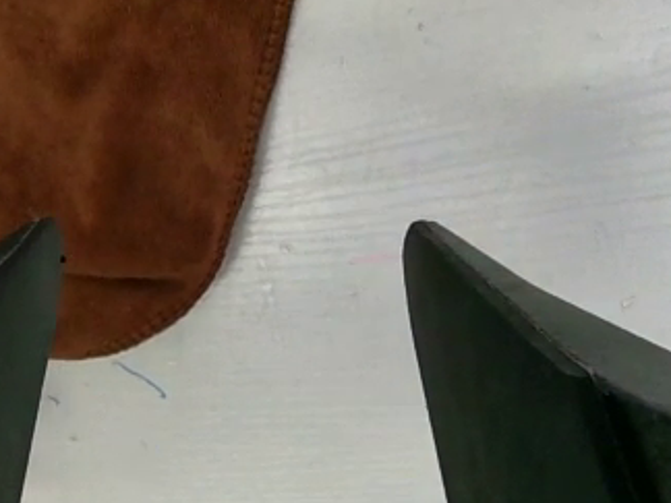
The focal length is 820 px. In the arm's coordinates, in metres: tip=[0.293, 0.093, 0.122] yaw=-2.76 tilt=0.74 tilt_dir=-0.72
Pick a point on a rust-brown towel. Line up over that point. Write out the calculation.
Rust-brown towel: at (40, 27)
Where the gripper would land: (373, 124)
Error right in the picture ≈ -0.111 m
Error up in the picture ≈ 0.027 m
Picture right, in the arm's axes = (cos(yaw), sin(yaw)) = (cos(-2.76), sin(-2.76)) = (-0.928, -0.372)
Picture up, in the arm's axes = (-sin(yaw), cos(yaw)) = (0.372, -0.928)
Move = error right · picture right + error up · picture up = -0.111 · (-0.928, -0.372) + 0.027 · (0.372, -0.928) = (0.113, 0.016) m
Goal = tip + move = (0.293, 0.093) + (0.113, 0.016) = (0.406, 0.109) m
Distance to move = √(0.113² + 0.016²) = 0.114 m
Lined up before the move (within 0.02 m)? 0.114 ≥ 0.02, so no
